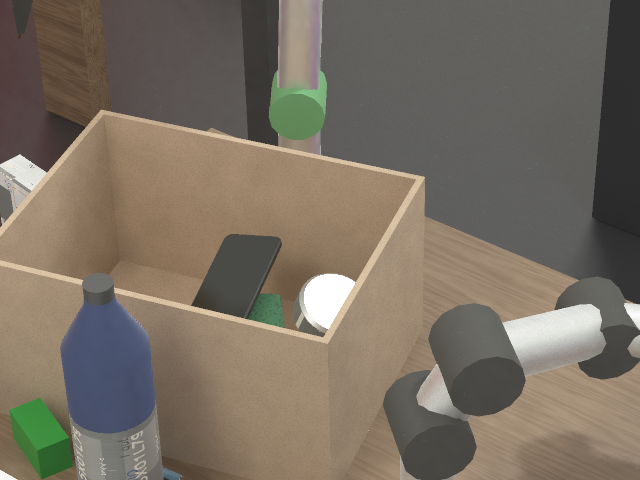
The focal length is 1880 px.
I want to know how far the bottle at pixel <110, 389> is from the block at pixel <41, 438>.
Best guess: 0.22m.

Can you tell if the block at pixel <41, 438> is more than 1.4m away from the camera? (Y/N)
Y

Kindly provide the distance between the phone at pixel <238, 274> and pixel <147, 243>.
approx 0.24m

whether pixel <147, 243> is farther from the viewer than the bottle at pixel <110, 389>
(Y/N)
Y

What distance separates pixel <617, 284> from pixel <521, 415>?
1.35m or so.

Who's farther from the camera here, pixel <385, 158> or the phone at pixel <238, 274>?
Pixel <385, 158>.

What distance separates pixel <617, 284> from the camera?
Pixel <617, 284> sits about 3.41m away.

